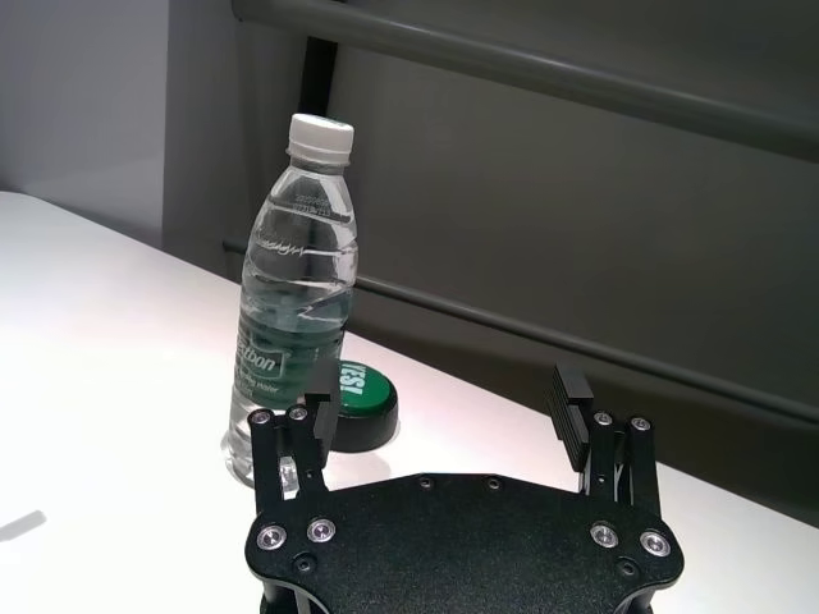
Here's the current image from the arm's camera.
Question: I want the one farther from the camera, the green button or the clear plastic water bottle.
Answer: the green button

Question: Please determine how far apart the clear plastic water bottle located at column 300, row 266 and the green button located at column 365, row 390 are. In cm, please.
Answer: 15.7 centimetres

